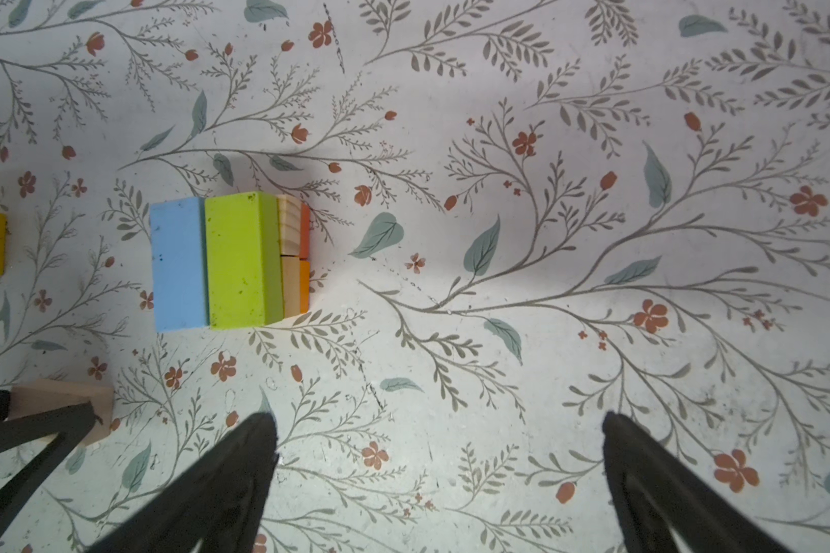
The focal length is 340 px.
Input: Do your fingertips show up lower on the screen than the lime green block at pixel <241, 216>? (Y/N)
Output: Y.
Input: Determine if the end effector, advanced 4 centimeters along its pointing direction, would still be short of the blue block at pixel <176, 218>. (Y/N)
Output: Y.
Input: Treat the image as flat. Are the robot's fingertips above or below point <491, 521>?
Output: Above.
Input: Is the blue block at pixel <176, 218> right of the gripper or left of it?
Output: Left.
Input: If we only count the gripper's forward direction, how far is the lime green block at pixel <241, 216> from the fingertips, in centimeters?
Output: 9.0 centimeters.
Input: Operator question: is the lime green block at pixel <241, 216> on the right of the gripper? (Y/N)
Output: N.
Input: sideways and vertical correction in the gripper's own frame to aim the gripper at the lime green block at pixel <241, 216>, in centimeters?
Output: Left by 9.3 centimeters, up by 2.4 centimeters.
